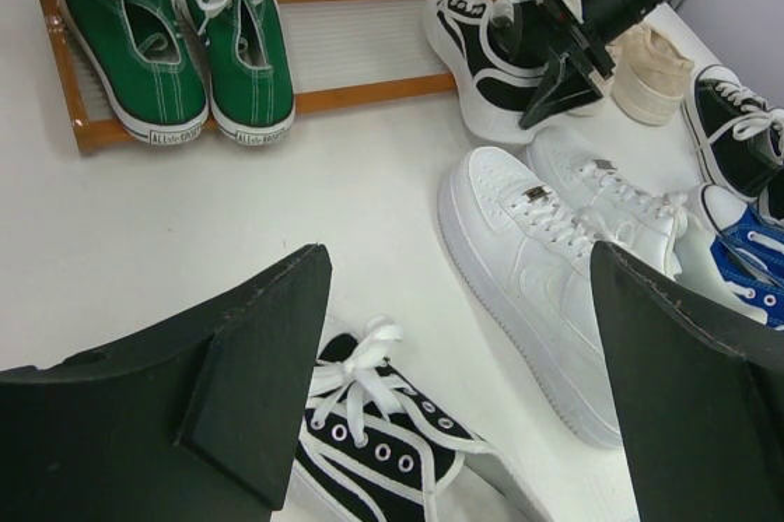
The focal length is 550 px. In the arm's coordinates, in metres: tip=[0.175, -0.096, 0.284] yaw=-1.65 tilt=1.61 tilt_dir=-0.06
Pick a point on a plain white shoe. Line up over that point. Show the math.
Plain white shoe: at (518, 245)
Spot straight below the gripper: (340, 472)
Gap right in the picture ≈ 0.114 m
Gap up in the picture ≈ 0.177 m
Picture right, in the arm's axes = (cos(yaw), sin(yaw)) = (cos(-1.65), sin(-1.65)) = (-0.079, -0.997)
Picture up, in the arm's axes = (-sin(yaw), cos(yaw)) = (0.997, -0.079)
Move = gap right × picture right + gap up × picture up = 0.114 × (-0.079, -0.997) + 0.177 × (0.997, -0.079) = (0.167, -0.128) m
Goal = tip + move = (0.175, -0.096) + (0.167, -0.128) = (0.342, -0.224) m
Length of the move = √(0.167² + (-0.128)²) = 0.210 m
Lined up before the move (within 0.02 m)? 0.210 ≥ 0.02, so no
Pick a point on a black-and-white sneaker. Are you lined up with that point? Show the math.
Black-and-white sneaker: at (496, 88)
Spot straight below the gripper: (340, 472)
Gap right in the picture ≈ 0.093 m
Gap up in the picture ≈ 0.342 m
Picture right, in the arm's axes = (cos(yaw), sin(yaw)) = (cos(-1.65), sin(-1.65)) = (-0.079, -0.997)
Picture up, in the arm's axes = (-sin(yaw), cos(yaw)) = (0.997, -0.079)
Move = gap right × picture right + gap up × picture up = 0.093 × (-0.079, -0.997) + 0.342 × (0.997, -0.079) = (0.334, -0.120) m
Goal = tip + move = (0.175, -0.096) + (0.334, -0.120) = (0.509, -0.216) m
Length of the move = √(0.334² + (-0.120)²) = 0.355 m
Lined up (within 0.02 m)? 0.355 ≥ 0.02, so no
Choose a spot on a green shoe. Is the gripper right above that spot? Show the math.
Green shoe: at (116, 4)
Spot straight below the gripper: (340, 472)
Gap right in the picture ≈ -0.231 m
Gap up in the picture ≈ 0.303 m
Picture right, in the arm's axes = (cos(yaw), sin(yaw)) = (cos(-1.65), sin(-1.65)) = (-0.079, -0.997)
Picture up, in the arm's axes = (-sin(yaw), cos(yaw)) = (0.997, -0.079)
Move = gap right × picture right + gap up × picture up = -0.231 × (-0.079, -0.997) + 0.303 × (0.997, -0.079) = (0.320, 0.206) m
Goal = tip + move = (0.175, -0.096) + (0.320, 0.206) = (0.495, 0.110) m
Length of the move = √(0.320² + 0.206²) = 0.381 m
Lined up (within 0.02 m)? 0.381 ≥ 0.02, so no
